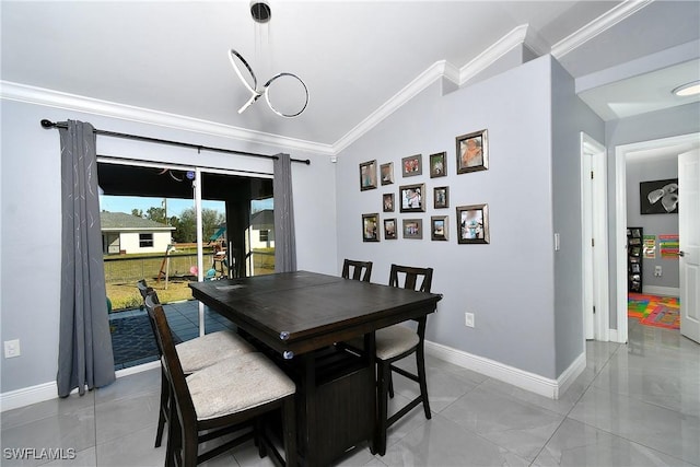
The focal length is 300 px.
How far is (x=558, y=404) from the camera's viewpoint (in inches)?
84.0

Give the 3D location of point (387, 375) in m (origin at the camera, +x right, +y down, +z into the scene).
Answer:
(0.22, 0.82, 1.74)

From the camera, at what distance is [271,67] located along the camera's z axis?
256 centimetres

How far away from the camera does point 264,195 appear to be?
381 centimetres

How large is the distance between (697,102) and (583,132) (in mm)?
1178

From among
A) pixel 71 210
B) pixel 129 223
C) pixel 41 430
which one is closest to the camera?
pixel 41 430

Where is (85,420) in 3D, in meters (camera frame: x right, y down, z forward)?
(-1.80, 1.28, 2.06)

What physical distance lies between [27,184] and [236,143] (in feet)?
5.72

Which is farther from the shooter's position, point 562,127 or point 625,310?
point 625,310

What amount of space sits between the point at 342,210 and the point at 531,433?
3.04 metres

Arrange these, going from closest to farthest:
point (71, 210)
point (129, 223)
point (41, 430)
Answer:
point (41, 430)
point (71, 210)
point (129, 223)

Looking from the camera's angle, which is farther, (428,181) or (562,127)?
(428,181)

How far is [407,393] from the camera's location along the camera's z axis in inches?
91.2

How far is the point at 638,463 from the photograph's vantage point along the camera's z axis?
1583mm

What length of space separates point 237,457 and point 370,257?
244 cm

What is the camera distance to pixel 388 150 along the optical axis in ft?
11.2

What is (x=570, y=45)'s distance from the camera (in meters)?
2.60

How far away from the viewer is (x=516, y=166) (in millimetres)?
2367

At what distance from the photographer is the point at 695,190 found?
310 centimetres

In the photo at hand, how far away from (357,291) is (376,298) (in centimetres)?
24

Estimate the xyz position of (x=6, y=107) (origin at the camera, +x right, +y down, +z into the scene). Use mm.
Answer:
(-2578, -943, 2266)

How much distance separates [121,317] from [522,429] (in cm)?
355

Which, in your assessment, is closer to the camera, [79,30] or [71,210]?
[79,30]
